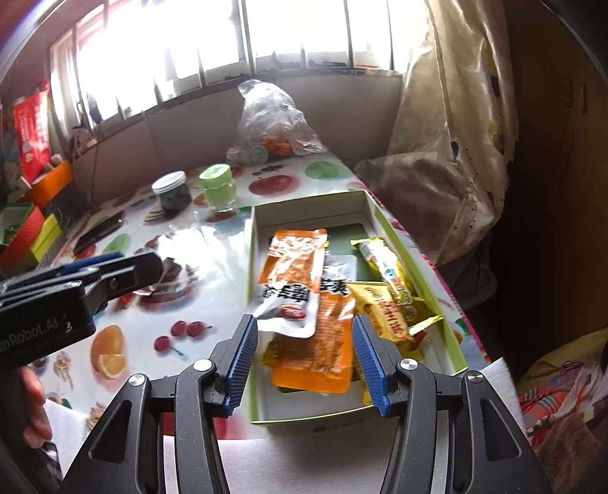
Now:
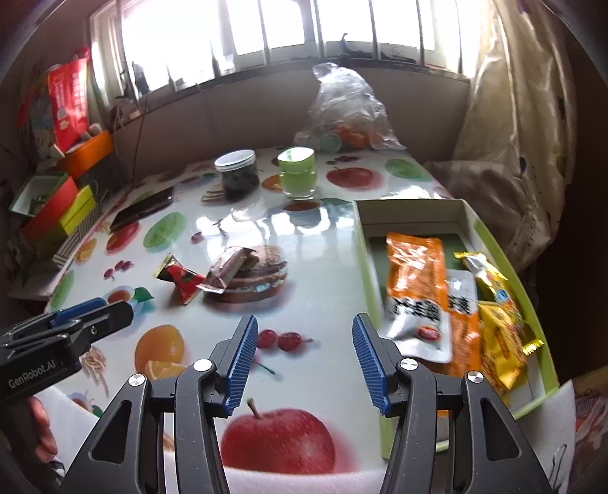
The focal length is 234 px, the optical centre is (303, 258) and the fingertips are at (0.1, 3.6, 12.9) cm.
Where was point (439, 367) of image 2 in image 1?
[302, 343]
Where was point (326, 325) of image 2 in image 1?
[224, 314]
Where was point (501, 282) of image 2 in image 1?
[390, 262]
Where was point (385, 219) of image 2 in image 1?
[285, 218]
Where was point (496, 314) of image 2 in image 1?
[371, 292]
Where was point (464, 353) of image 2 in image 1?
[333, 331]
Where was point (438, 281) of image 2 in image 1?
[314, 267]
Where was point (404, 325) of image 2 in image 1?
[269, 306]
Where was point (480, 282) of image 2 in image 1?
[370, 264]
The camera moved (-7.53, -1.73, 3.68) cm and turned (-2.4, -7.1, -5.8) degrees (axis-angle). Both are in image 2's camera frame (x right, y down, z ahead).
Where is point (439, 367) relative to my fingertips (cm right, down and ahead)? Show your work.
Same point in image 1: (302, 343)
Lens distortion: too large to triangulate
Estimated depth ≈ 12.4 cm
Right of the camera ≈ 9.0 cm
Down from the camera ≈ 7.2 cm
From the fingertips = (right, down, depth) − fingertips = (9.0, 7.2, 12.4) − (0.1, 3.6, 12.9) = (8.9, 3.6, -0.5) cm
Between the fingers? no
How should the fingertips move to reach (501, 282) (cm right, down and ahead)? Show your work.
Same point in image 1: (390, 262)
Lens distortion: too large to triangulate
Estimated depth ≈ 15.4 cm
Right of the camera ≈ 17.8 cm
Down from the camera ≈ 2.1 cm
From the fingertips = (right, down, depth) − fingertips = (17.8, 2.1, 15.4) − (0.1, 3.6, 12.9) = (17.7, -1.5, 2.5) cm
Between the fingers? no
